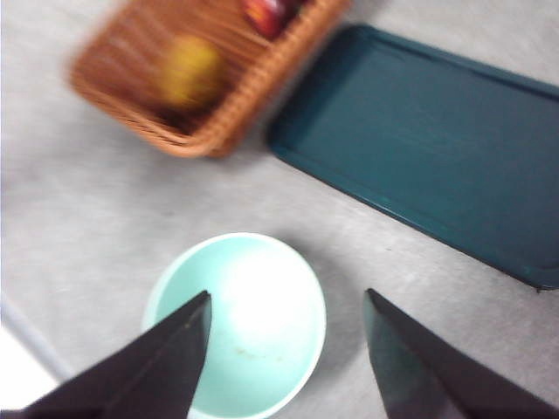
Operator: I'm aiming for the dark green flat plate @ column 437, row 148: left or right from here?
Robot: right
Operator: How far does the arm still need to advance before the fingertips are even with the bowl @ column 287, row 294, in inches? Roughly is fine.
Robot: 6in
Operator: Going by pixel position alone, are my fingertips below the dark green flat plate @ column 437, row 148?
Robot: yes
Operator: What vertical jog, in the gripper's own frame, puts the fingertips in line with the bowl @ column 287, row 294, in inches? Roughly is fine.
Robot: 4in down
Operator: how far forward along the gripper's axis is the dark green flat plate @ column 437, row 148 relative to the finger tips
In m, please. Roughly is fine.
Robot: 0.22m
